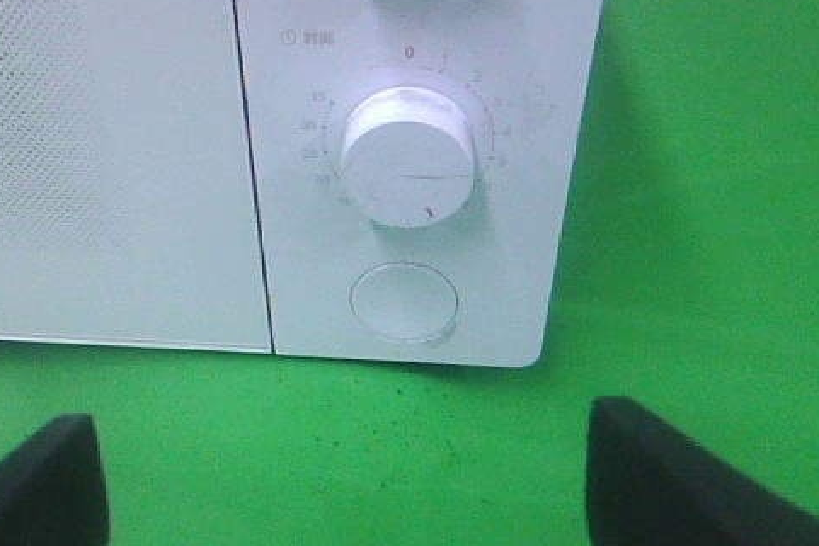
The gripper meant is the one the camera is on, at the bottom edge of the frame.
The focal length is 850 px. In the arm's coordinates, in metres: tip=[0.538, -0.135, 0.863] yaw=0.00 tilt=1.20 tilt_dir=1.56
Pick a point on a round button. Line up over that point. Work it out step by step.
Round button: at (404, 301)
Where the gripper would land: below the picture
Gap right in the picture ≈ 0.026 m
Gap up in the picture ≈ 0.134 m
Picture right, in the arm's axes = (cos(yaw), sin(yaw)) = (cos(0.00), sin(0.00)) = (1.000, 0.000)
Picture up, in the arm's axes = (-sin(yaw), cos(yaw)) = (0.000, 1.000)
Move = gap right × picture right + gap up × picture up = 0.026 × (1.000, 0.000) + 0.134 × (0.000, 1.000) = (0.026, 0.134) m
Target = tip + move = (0.538, -0.135) + (0.026, 0.134) = (0.564, -0.001) m
Distance to move = √(0.026² + 0.134²) = 0.136 m
Lined up already (within 0.02 m)? 0.136 ≥ 0.02, so no
